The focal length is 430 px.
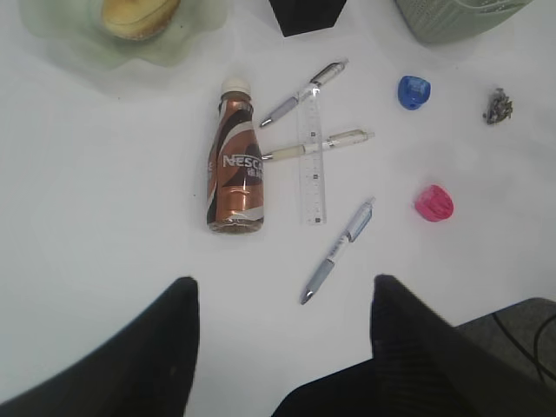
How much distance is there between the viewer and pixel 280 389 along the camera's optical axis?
16.65 inches

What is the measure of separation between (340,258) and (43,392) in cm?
41.9

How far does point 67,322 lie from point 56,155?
16.5 centimetres

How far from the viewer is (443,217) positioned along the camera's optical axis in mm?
494

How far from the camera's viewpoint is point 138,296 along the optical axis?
0.417 metres

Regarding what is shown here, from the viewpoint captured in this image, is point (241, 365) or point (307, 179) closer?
point (241, 365)

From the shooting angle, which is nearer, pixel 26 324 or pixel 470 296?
pixel 26 324

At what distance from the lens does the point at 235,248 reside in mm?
449

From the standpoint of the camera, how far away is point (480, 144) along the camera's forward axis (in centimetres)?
55.0

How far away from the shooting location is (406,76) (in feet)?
1.773

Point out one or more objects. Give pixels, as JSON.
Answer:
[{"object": "cable", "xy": [536, 349]}]

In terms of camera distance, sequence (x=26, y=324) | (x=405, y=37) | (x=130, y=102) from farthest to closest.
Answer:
1. (x=405, y=37)
2. (x=130, y=102)
3. (x=26, y=324)

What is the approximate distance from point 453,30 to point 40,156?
500mm

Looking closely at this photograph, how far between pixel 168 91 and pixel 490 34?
0.449 m

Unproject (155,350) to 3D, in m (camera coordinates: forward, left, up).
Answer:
(0.083, 0.024, -0.030)

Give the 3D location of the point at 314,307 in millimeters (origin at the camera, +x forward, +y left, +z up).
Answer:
(451, -38, -118)

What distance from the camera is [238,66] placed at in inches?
19.99

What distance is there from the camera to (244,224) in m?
0.406
